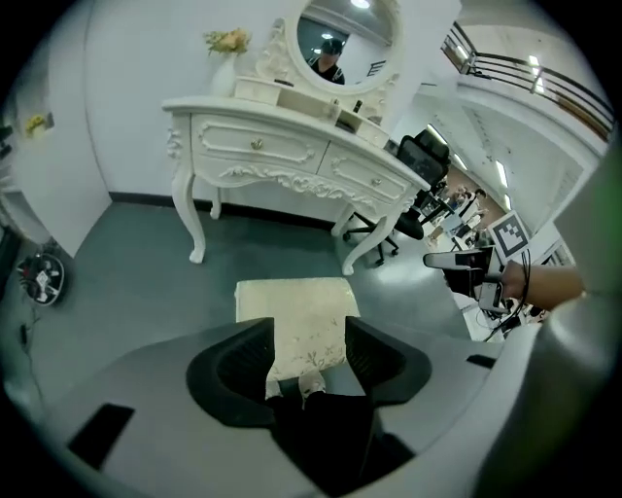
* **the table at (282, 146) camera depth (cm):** 38.5
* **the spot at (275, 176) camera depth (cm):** 45.6
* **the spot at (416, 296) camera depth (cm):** 126.4
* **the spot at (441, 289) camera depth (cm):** 154.6
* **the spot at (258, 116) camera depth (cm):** 29.5
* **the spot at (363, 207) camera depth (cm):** 59.6
